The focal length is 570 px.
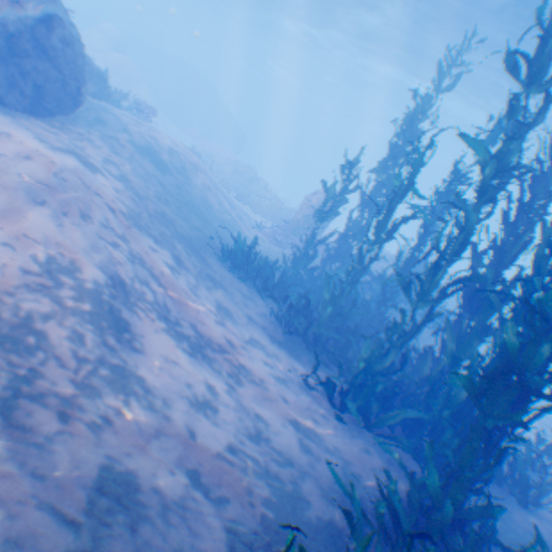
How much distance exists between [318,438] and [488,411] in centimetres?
204

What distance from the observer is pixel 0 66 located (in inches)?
446

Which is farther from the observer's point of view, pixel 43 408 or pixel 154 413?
pixel 154 413

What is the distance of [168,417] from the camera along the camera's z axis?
18.7 ft

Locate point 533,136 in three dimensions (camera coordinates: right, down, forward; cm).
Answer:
(1742, -971, 3951)

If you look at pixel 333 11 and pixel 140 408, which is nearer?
pixel 140 408

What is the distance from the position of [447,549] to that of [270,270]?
305 inches

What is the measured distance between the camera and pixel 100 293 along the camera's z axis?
6.68 meters

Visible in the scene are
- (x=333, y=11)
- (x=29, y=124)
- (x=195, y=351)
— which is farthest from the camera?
(x=333, y=11)

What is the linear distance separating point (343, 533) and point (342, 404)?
2.74 metres

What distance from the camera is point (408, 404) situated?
8.87m

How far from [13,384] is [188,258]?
20.1 feet

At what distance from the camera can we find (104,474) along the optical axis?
4.58 metres

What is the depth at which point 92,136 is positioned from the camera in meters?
13.1

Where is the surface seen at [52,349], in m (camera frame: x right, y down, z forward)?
(-2.16, 0.68, 5.48)

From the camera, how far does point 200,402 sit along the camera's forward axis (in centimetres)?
634

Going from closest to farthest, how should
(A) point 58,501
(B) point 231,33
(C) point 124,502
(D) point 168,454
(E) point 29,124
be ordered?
(A) point 58,501, (C) point 124,502, (D) point 168,454, (E) point 29,124, (B) point 231,33

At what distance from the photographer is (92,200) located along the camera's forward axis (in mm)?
8411

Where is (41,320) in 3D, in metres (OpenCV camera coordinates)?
(-2.36, 0.43, 5.68)

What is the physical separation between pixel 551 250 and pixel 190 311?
4987mm

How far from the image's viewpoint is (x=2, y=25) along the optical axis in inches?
430

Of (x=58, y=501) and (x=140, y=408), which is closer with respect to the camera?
(x=58, y=501)

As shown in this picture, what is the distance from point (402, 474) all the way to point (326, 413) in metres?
1.19
